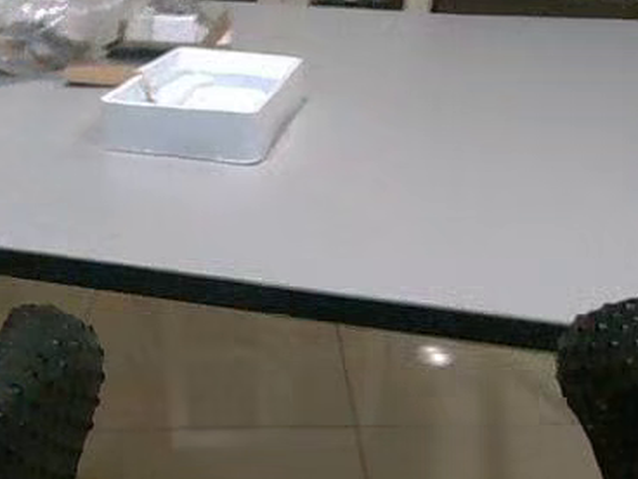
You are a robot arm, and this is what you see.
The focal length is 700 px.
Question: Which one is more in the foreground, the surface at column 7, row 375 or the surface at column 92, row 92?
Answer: The surface at column 7, row 375

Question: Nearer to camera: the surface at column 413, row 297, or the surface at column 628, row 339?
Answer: The surface at column 628, row 339

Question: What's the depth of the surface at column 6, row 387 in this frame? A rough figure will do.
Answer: 7 centimetres

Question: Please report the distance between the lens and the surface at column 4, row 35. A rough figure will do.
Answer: 52 centimetres

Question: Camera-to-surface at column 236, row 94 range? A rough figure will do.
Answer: 50 centimetres

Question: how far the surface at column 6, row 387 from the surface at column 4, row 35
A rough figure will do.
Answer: 52 centimetres

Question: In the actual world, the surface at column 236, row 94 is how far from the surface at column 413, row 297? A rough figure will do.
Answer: 26 centimetres

